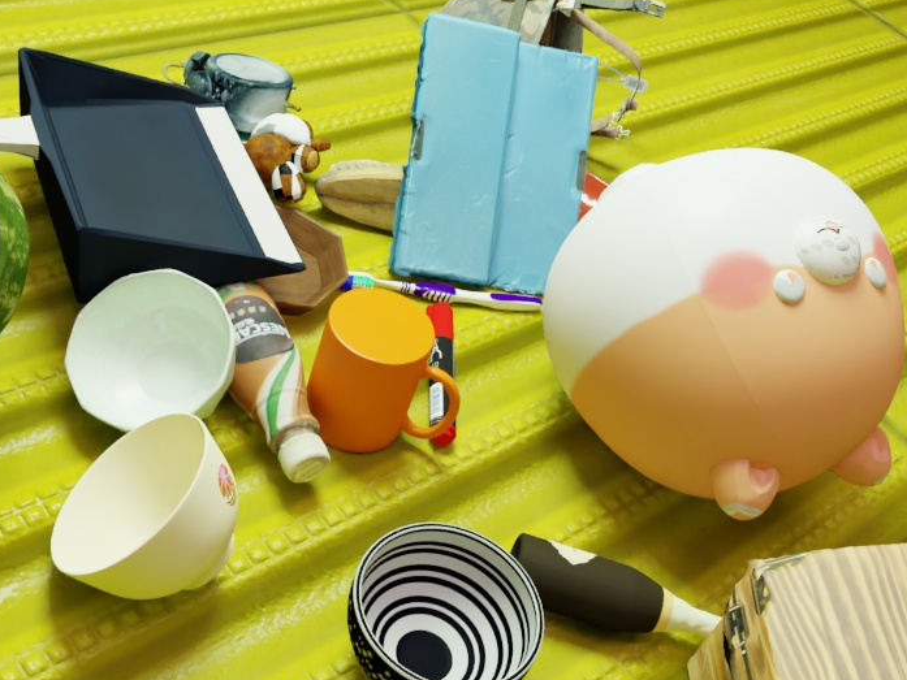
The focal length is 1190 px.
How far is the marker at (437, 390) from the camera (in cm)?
95.0
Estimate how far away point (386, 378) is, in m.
0.83
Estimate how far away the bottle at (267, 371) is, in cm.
86.3
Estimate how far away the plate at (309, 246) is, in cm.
98.5
